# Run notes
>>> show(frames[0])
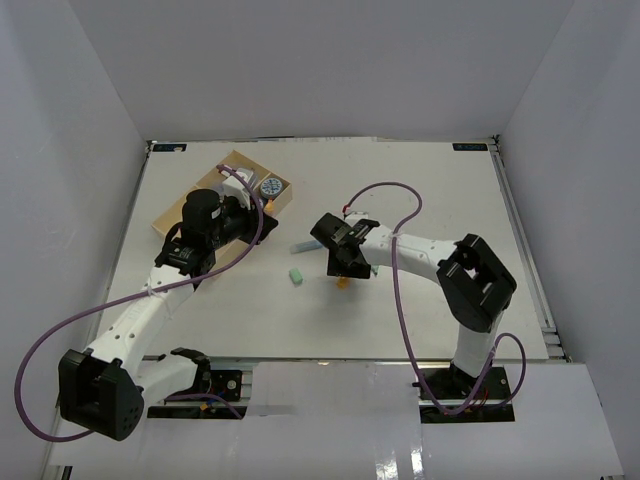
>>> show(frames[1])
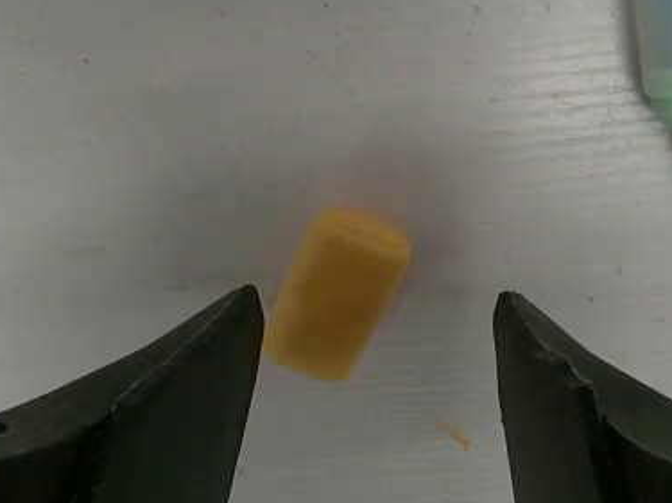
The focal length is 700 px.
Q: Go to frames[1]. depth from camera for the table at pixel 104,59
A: approximately 15.0 centimeters
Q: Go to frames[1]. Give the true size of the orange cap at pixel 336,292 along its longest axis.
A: approximately 4.1 centimeters
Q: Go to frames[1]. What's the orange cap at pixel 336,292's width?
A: approximately 2.4 centimeters
